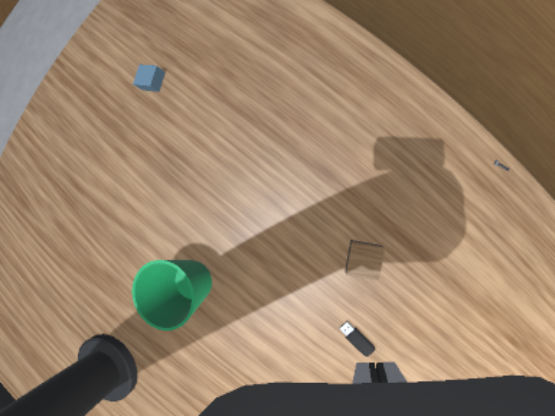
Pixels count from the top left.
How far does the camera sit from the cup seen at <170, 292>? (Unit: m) 0.402 m
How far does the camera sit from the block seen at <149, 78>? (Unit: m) 0.405 m
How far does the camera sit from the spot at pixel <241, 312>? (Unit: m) 0.409 m
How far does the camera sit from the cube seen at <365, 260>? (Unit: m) 0.356 m
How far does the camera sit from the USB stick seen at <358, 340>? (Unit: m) 0.378 m
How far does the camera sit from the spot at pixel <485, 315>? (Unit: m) 0.365 m
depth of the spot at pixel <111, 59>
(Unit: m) 0.444 m
